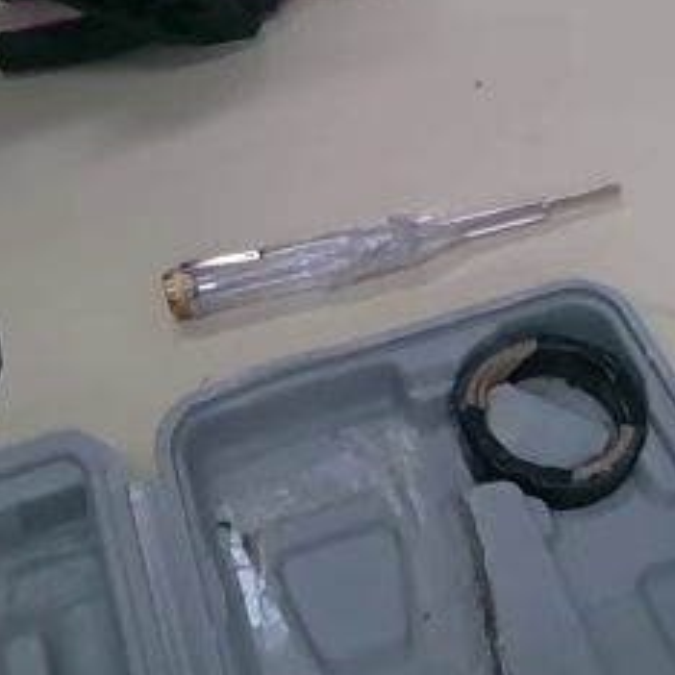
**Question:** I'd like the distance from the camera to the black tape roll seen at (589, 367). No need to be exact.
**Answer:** 11 in.

